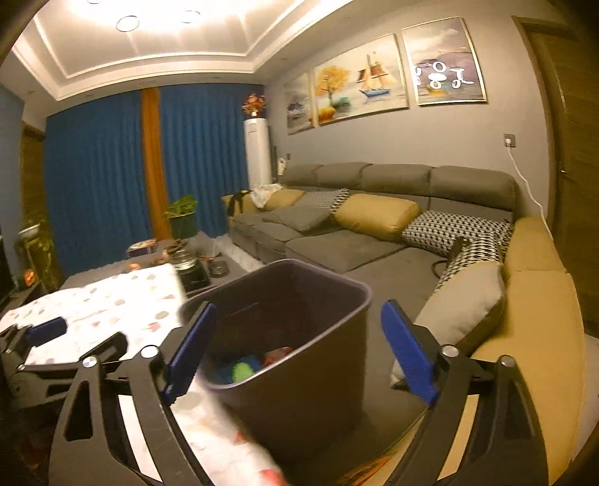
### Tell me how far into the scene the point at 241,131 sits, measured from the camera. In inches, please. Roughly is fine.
129

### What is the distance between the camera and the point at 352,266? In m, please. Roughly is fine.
1.21

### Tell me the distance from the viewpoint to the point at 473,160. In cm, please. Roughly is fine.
123

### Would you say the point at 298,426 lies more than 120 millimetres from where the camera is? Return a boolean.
true

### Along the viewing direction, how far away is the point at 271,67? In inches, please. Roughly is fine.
102

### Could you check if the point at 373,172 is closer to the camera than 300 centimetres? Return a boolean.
true

